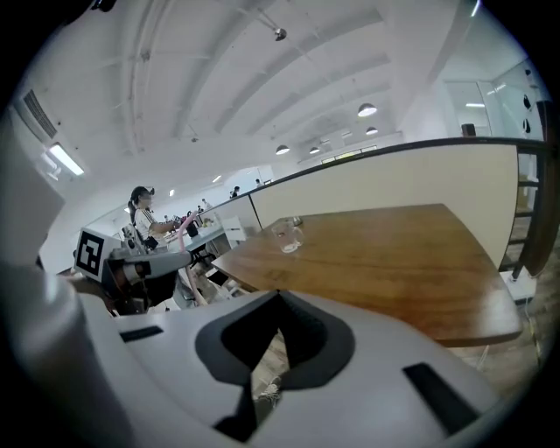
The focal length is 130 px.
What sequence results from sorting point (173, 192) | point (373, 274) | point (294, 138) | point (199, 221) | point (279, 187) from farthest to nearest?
point (294, 138)
point (173, 192)
point (199, 221)
point (279, 187)
point (373, 274)

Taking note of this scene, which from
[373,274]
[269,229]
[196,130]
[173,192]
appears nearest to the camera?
[373,274]

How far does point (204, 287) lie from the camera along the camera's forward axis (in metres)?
1.75

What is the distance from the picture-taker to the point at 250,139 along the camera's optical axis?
15.275 feet

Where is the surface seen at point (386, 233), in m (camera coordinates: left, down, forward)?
(-0.353, 0.033, 0.376)

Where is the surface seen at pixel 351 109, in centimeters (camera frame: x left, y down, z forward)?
(-279.7, -456.4, 393.7)

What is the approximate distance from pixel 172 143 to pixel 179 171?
95.2 cm

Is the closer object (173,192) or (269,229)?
(269,229)

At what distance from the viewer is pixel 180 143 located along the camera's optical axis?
122.78 inches

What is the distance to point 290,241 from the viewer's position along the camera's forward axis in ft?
1.55

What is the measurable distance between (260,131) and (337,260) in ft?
18.79

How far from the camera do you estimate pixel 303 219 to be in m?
0.82

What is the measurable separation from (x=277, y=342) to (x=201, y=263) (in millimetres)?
2470

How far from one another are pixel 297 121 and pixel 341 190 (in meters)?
5.42

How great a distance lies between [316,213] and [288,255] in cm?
45.1

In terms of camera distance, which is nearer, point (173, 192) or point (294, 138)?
point (173, 192)

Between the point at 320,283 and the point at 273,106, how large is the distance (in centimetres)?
500.0

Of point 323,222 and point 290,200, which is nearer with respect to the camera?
point 323,222

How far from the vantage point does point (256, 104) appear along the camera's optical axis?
3.14m

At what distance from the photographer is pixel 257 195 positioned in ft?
3.65

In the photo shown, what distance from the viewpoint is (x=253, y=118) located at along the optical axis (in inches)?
146.68

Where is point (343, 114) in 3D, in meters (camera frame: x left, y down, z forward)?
(-2.574, -4.553, 4.254)

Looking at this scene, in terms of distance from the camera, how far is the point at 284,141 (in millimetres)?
5701
